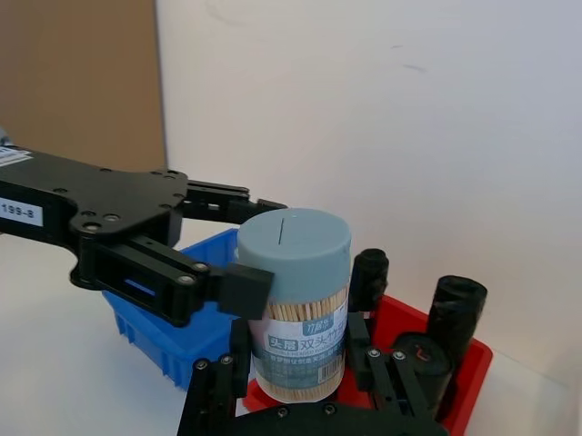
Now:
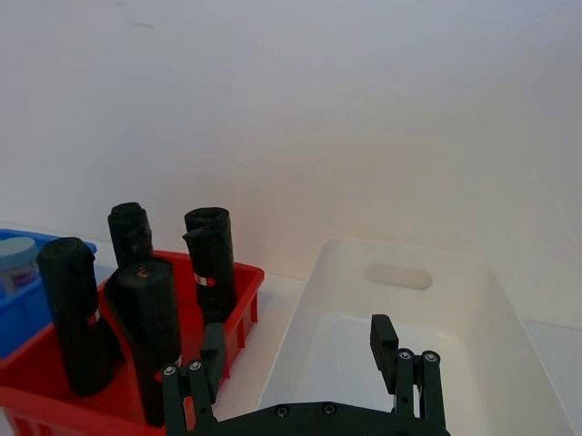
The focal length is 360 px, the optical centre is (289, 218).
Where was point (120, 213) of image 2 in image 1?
[368, 259]
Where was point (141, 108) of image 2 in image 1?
[384, 145]
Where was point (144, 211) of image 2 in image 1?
[387, 260]
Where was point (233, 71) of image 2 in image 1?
[507, 127]
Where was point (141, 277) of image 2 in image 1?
[420, 359]
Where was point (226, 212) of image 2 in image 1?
[484, 289]
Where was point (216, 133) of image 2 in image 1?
[462, 185]
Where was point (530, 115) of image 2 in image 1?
out of view
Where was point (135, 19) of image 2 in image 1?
[406, 60]
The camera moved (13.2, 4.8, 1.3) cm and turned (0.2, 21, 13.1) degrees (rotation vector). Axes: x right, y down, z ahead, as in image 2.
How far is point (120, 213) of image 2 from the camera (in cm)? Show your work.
Same point in image 1: (368, 259)
Lens distortion: small
With the camera's turn undone = (368, 259) rotated by (-0.2, -21, -13.1) degrees = (243, 256)
Shift in x = 243 - 120 = 123 px
Pixels from centre = 243 - 289 = -46 px
Depth = (focal length × move right - pixels from centre × move ahead) / shift = (360 × 13.2 - (-46) × 1.3) / 123 = (4752 - (-59.8)) / 123 = 4811.8 / 123 = 39.1 cm
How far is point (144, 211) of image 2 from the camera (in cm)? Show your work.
Same point in image 1: (387, 260)
Lens distortion: small
With the camera's turn undone = (387, 260) rotated by (-0.2, -21, -13.1) degrees = (261, 252)
Shift in x = 261 - 144 = 117 px
Pixels from centre = 261 - 289 = -28 px
Depth = (focal length × move right - pixels from centre × move ahead) / shift = (360 × 13.2 - (-28) × 1.3) / 117 = (4752 - (-36.4)) / 117 = 4788.4 / 117 = 40.9 cm
